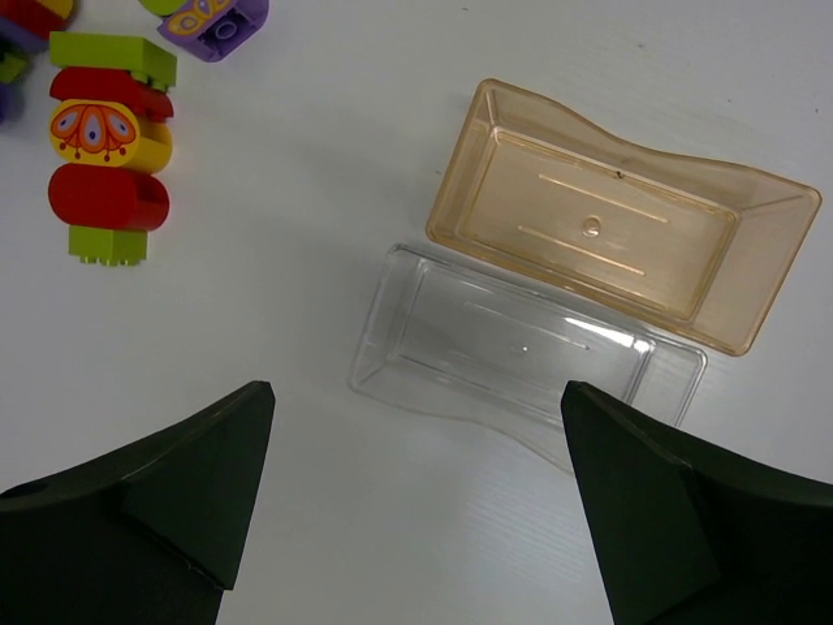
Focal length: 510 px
Which item is narrower across in real life, the yellow block near 91,130 or the lime green lego near 111,248?
(1) the lime green lego (2) the yellow block
1
To get to the purple lego near 210,26, what vertical direction in the photo does the lime green lego near 111,248 need to move in?
(1) down (2) up
2
In the image, should the yellow block near 91,130 move up or down to reach the purple lego near 210,26?
(1) down (2) up
2
Which way does the purple lego near 210,26 need to move, left or right, to be horizontally centred in the photo?
(1) right (2) left
1
left or right: which way should the lime green lego near 111,248 move to be centred horizontally in the shot?
(1) right (2) left
1
